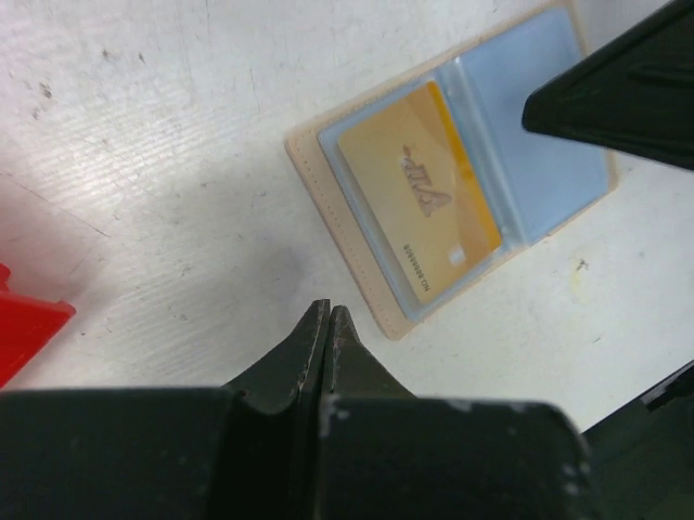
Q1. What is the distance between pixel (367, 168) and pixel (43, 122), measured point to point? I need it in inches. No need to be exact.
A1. 5 in

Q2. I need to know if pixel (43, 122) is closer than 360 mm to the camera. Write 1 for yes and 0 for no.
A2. 1

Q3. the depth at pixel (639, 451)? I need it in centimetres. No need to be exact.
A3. 29 cm

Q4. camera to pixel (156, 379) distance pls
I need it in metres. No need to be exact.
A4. 0.17 m

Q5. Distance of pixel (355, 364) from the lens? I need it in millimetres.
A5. 91 mm

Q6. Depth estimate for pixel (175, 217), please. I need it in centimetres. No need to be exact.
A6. 17 cm

